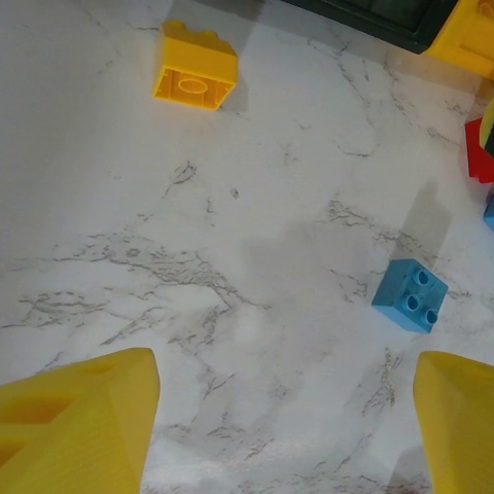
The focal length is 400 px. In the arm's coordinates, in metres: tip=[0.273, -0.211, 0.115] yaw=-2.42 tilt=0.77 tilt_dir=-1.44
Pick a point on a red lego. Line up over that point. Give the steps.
Red lego: at (486, 169)
Spot straight below the gripper: (182, 327)
Gap right in the image ≈ 0.198 m
Gap up in the image ≈ 0.099 m
Image right, in the arm's axes = (cos(yaw), sin(yaw)) = (cos(-2.42), sin(-2.42)) = (-0.751, -0.661)
Image up, in the arm's axes = (-sin(yaw), cos(yaw)) = (0.661, -0.751)
Move = gap right * image right + gap up * image up = 0.198 * (-0.751, -0.661) + 0.099 * (0.661, -0.751) = (-0.083, -0.205) m
New position = tip + move = (0.273, -0.211) + (-0.083, -0.205) = (0.190, -0.416) m
Length of the move = sqrt((-0.083)^2 + (-0.205)^2) = 0.221 m
Lined up to begin with (within 0.02 m)? 0.221 >= 0.02, so no
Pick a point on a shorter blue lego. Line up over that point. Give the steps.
Shorter blue lego: at (411, 293)
Spot straight below the gripper: (182, 327)
Gap right in the image ≈ 0.122 m
Gap up in the image ≈ 0.016 m
Image right, in the arm's axes = (cos(yaw), sin(yaw)) = (cos(-2.42), sin(-2.42)) = (-0.751, -0.661)
Image up, in the arm's axes = (-sin(yaw), cos(yaw)) = (0.661, -0.751)
Move = gap right * image right + gap up * image up = 0.122 * (-0.751, -0.661) + 0.016 * (0.661, -0.751) = (-0.081, -0.093) m
New position = tip + move = (0.273, -0.211) + (-0.081, -0.093) = (0.192, -0.304) m
Length of the move = sqrt((-0.081)^2 + (-0.093)^2) = 0.123 m
Lined up to begin with (within 0.02 m)? 0.123 >= 0.02, so no
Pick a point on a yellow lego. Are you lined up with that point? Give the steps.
Yellow lego: at (198, 69)
Spot straight below the gripper: (182, 327)
Gap right in the image ≈ -0.005 m, after correcting for the viewing angle (in raw pixels, the point is right of the landing spot)
Gap up in the image ≈ 0.110 m
Image right, in the arm's axes = (cos(yaw), sin(yaw)) = (cos(-2.42), sin(-2.42)) = (-0.751, -0.661)
Image up, in the arm's axes = (-sin(yaw), cos(yaw)) = (0.661, -0.751)
Move = gap right * image right + gap up * image up = -0.005 * (-0.751, -0.661) + 0.110 * (0.661, -0.751) = (0.076, -0.079) m
New position = tip + move = (0.273, -0.211) + (0.076, -0.079) = (0.349, -0.290) m
Length of the move = sqrt(0.076^2 + (-0.079)^2) = 0.110 m
Lined up (within 0.02 m)? 0.110 >= 0.02, so no
